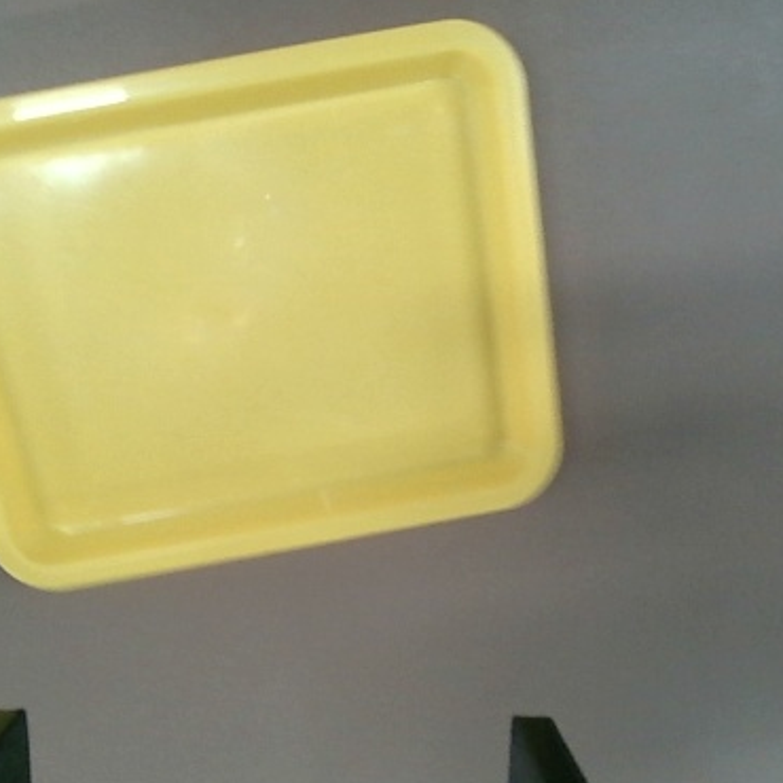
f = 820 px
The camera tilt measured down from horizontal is 76 degrees.
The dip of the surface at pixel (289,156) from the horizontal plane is 0 degrees.
